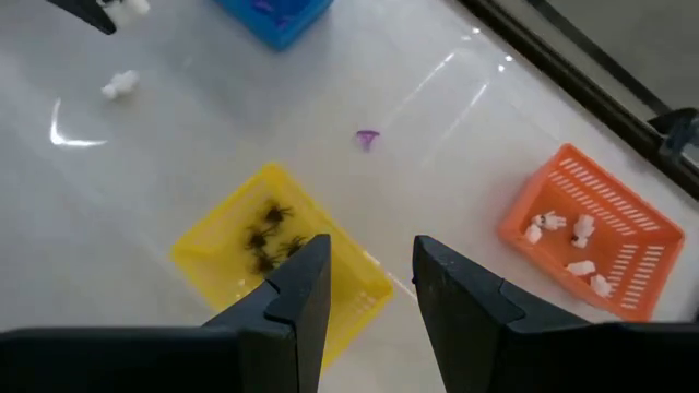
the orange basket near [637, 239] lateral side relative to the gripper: Right.
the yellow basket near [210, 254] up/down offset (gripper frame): 4.3 in down.
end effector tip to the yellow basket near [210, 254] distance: 10.1 in.
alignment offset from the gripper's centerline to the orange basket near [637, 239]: 11.8 in to the right, 4.8 in down.
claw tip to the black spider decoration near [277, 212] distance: 9.8 in.
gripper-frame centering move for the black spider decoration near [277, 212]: 3.1 in to the left, 3.2 in down.
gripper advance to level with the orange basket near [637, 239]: 9.5 in.
